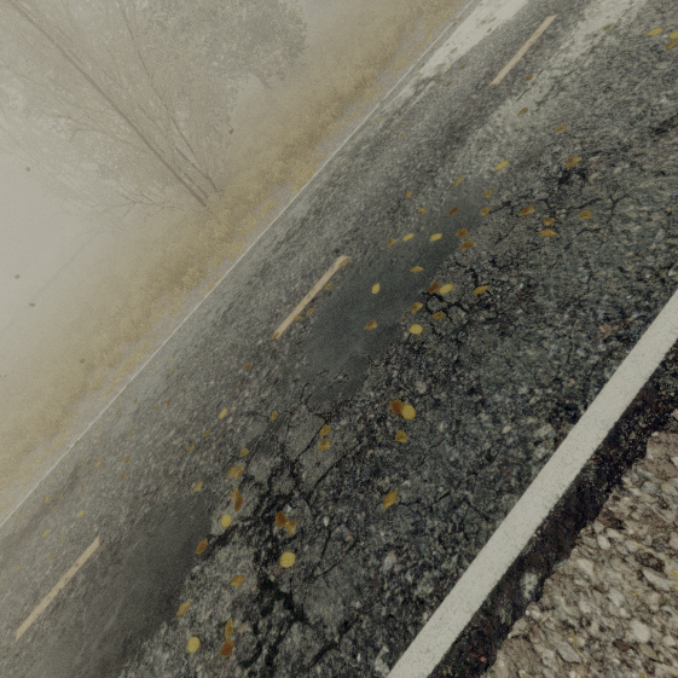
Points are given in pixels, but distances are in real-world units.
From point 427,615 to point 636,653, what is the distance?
3.48ft

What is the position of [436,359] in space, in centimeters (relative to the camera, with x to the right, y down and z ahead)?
(88, 18, 357)

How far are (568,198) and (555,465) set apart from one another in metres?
2.55

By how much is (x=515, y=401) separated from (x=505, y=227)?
76.0 inches

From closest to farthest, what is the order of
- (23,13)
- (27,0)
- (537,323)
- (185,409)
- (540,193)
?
(537,323)
(540,193)
(185,409)
(23,13)
(27,0)

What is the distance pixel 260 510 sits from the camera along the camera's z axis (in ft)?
12.3

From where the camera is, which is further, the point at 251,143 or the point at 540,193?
the point at 251,143

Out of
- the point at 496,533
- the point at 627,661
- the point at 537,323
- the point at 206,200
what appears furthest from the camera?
the point at 206,200

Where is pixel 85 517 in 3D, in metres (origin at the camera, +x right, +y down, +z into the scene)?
(-3.71, 2.59, 5.56)

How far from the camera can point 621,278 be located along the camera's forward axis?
304 centimetres

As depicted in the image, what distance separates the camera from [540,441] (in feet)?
8.99

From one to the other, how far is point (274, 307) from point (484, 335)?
3.30m

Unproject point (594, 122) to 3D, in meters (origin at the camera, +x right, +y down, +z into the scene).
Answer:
(2.66, -2.28, 4.11)

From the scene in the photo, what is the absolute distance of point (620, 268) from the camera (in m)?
3.09

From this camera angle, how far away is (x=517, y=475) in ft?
8.87

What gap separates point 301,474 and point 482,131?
493 cm

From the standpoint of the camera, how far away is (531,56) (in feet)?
18.4

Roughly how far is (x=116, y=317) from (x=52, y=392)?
3166 mm

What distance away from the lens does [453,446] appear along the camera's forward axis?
3.04 meters

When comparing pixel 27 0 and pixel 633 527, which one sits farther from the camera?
pixel 27 0

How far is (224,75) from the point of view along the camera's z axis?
61.5ft

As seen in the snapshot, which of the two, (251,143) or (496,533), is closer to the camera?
(496,533)

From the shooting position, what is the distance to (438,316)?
3.82m
